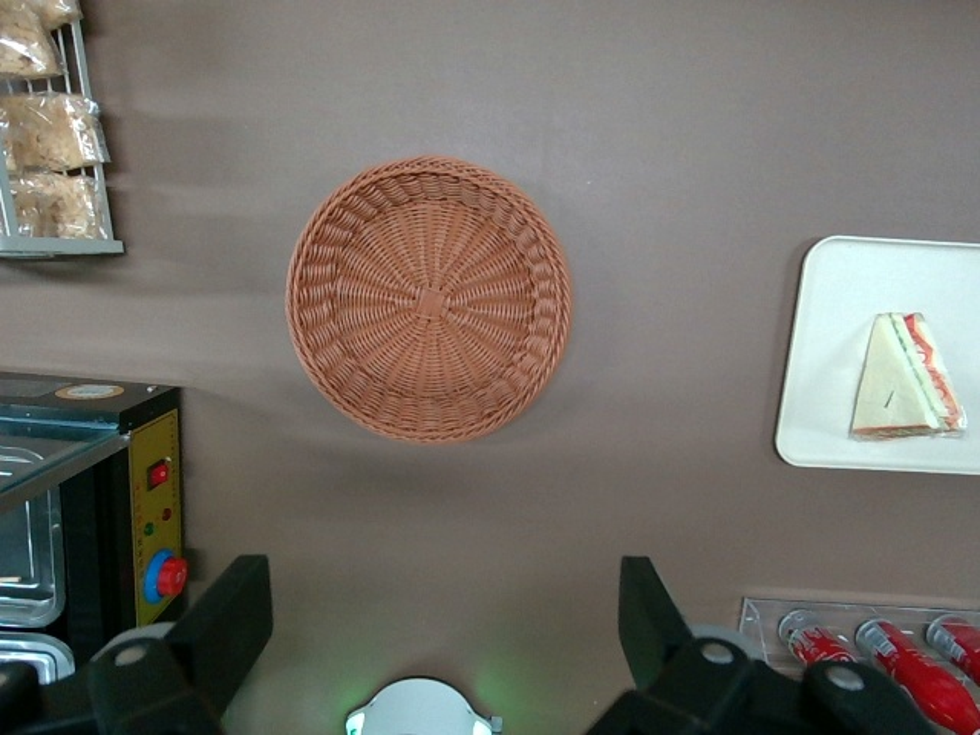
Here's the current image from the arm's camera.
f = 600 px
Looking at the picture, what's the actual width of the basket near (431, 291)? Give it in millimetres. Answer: 289
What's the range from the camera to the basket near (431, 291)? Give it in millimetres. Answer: 645
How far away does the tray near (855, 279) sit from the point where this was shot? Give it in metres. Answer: 0.653
